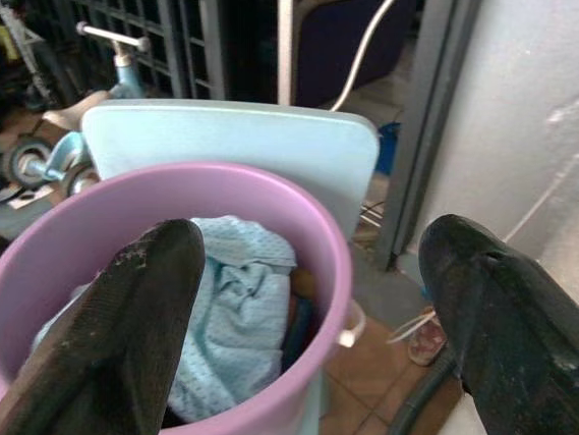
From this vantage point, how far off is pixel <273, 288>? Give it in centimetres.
33.8 centimetres
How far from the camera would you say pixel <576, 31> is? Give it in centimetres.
59.2 centimetres
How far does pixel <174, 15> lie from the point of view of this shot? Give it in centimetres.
115.0 centimetres
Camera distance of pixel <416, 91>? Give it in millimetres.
778 millimetres
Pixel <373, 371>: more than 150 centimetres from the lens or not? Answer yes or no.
no
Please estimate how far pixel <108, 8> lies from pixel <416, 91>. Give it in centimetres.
107.4 centimetres
